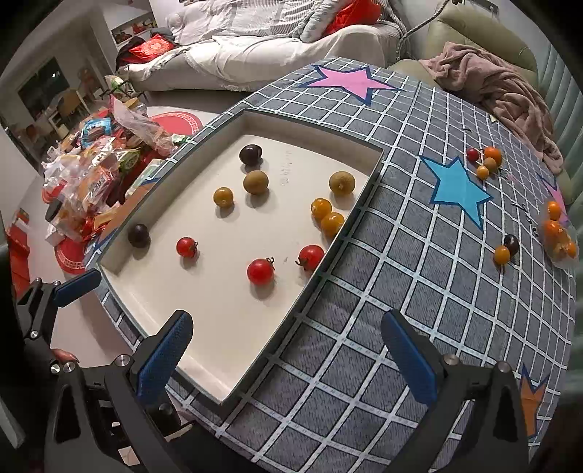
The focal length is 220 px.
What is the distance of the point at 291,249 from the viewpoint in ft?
0.681

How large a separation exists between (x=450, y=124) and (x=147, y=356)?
1.696ft

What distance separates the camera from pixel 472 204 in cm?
21.5

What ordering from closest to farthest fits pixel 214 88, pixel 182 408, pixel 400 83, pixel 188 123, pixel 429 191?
pixel 182 408, pixel 429 191, pixel 400 83, pixel 188 123, pixel 214 88

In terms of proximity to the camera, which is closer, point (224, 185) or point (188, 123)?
point (224, 185)

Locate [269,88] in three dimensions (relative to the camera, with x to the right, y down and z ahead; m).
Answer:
(-0.034, -0.315, 0.358)

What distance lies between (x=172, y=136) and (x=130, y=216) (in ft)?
2.003

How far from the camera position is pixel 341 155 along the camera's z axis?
0.818 feet

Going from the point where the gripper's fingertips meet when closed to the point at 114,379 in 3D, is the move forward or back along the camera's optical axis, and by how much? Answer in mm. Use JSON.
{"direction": "back", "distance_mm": 78}

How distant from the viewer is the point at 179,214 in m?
0.239

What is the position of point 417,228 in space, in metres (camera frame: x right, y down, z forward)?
(0.138, -0.021, 0.208)

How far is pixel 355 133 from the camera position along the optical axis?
0.280 m

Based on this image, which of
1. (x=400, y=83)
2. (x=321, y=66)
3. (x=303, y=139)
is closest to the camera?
(x=303, y=139)

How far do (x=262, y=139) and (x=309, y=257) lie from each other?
0.194 m

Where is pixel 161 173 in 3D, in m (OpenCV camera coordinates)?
(-0.178, -0.107, 0.270)

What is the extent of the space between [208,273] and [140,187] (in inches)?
7.51

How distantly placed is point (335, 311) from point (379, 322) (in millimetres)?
40

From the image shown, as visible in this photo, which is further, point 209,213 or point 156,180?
point 156,180

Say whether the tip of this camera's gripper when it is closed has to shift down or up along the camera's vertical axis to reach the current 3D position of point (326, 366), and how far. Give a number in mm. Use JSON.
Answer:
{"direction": "down", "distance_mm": 59}

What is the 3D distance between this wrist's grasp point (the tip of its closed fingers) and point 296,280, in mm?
66

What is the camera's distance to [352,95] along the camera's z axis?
33.5 centimetres

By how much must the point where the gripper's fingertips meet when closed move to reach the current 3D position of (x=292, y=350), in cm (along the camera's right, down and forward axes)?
(0.4, 4.7, 4.2)

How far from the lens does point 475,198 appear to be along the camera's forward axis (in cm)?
21.9

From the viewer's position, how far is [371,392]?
0.148 m

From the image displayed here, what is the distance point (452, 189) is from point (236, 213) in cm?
27.3

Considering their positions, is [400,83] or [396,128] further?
[400,83]

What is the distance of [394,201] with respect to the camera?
0.223 meters
